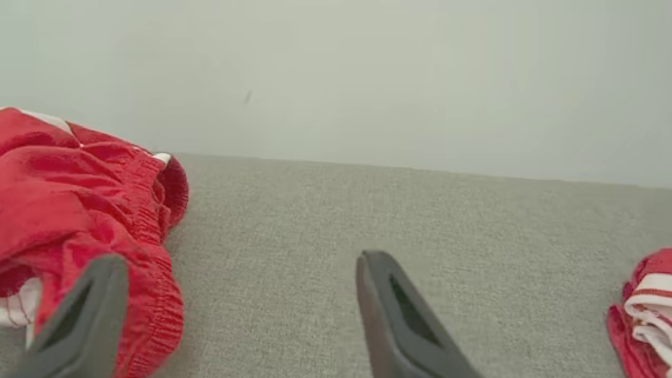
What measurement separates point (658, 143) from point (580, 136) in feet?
0.24

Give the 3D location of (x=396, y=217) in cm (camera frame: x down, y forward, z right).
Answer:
(1.9, 38.7, 3.9)

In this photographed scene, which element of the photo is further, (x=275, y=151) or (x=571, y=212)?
(x=275, y=151)

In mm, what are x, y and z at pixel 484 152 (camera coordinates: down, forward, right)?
(-37, 640, 154)

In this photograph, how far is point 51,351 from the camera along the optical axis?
0.08 metres

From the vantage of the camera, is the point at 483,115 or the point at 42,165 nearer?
the point at 42,165

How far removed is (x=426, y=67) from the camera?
610 millimetres

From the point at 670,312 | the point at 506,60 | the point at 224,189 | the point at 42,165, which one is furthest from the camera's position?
the point at 506,60

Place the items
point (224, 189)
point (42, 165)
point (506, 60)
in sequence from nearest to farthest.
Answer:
point (42, 165) → point (224, 189) → point (506, 60)

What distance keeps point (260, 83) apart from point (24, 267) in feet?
1.47

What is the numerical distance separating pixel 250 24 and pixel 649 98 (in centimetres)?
39.6

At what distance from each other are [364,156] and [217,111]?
17.1 cm

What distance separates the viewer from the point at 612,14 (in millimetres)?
577

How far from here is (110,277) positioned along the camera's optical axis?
0.324 feet

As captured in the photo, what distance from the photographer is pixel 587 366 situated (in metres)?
0.27

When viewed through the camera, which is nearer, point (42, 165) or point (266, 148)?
point (42, 165)

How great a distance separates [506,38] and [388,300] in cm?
54.4

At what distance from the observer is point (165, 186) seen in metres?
0.34

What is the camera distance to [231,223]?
367 mm

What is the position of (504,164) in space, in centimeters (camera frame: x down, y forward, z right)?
(-2.5, 64.1, 17.5)

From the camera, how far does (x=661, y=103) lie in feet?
1.98

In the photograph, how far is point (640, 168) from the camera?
631 millimetres

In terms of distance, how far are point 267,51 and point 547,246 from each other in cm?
36.6
